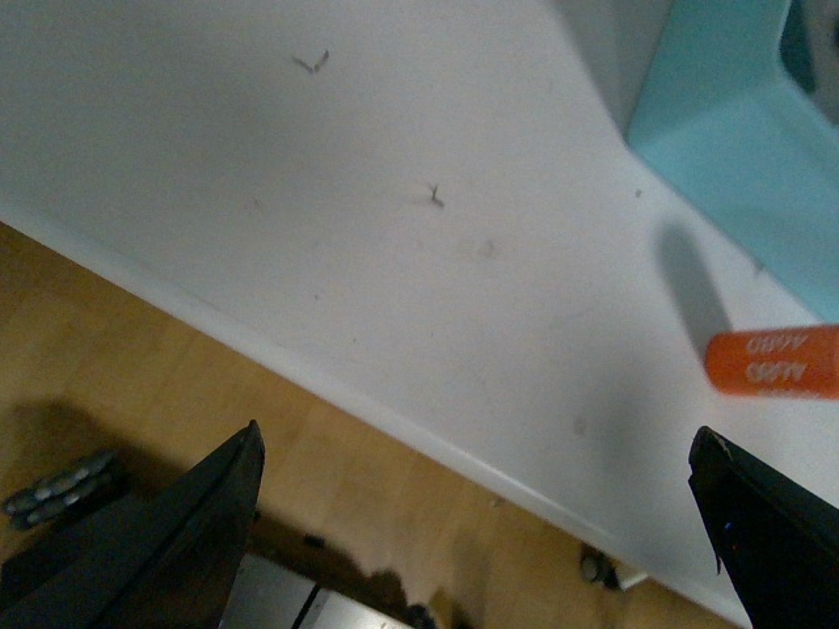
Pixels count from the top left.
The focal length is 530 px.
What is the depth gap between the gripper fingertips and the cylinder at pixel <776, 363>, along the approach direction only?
Approximately 0.182 m.
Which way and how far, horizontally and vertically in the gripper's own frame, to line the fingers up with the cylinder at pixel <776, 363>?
It's 0.208 m right and 0.110 m down in the gripper's frame.
